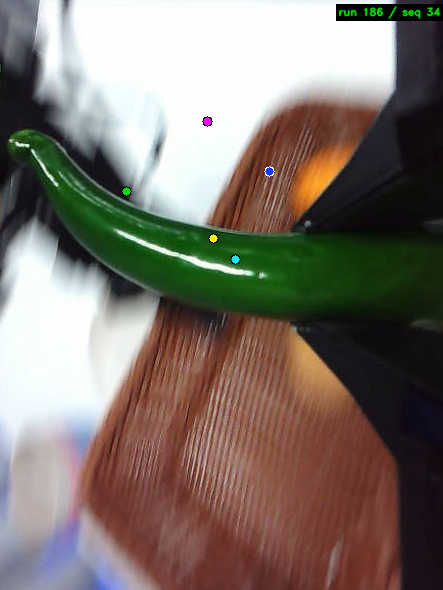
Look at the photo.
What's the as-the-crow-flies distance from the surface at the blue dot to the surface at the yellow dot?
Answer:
about 10.7 inches
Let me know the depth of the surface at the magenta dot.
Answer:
about 20.3 inches
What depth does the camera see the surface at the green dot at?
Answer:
about 11.2 inches
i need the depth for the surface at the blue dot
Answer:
about 14.7 inches
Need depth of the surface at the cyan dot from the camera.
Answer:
about 4.5 inches
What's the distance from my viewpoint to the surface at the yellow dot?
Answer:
about 4.7 inches
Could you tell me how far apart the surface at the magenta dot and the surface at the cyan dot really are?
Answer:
about 17.5 inches
